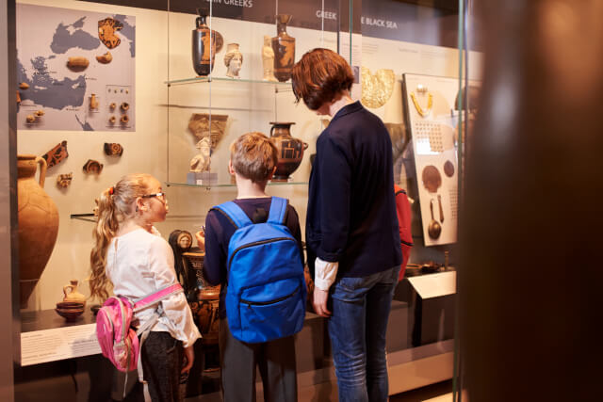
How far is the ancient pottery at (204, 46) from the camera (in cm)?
284.4
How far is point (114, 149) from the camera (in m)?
2.699
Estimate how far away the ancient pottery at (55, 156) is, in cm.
252.5
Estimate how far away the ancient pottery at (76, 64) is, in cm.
258.0
